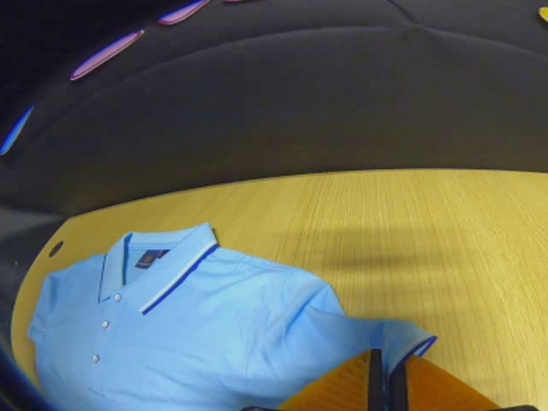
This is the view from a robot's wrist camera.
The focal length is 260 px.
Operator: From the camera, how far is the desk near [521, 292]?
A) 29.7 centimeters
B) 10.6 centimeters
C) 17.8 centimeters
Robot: B
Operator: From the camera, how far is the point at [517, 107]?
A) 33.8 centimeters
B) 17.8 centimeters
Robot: B
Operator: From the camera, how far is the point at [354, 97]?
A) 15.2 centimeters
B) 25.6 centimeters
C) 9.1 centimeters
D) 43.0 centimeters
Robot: B
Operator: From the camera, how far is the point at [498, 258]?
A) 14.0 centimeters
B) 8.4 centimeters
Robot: A
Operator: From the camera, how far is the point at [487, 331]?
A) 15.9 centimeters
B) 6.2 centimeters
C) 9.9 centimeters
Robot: C
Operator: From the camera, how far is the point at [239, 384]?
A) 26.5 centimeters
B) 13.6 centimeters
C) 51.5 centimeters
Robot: B
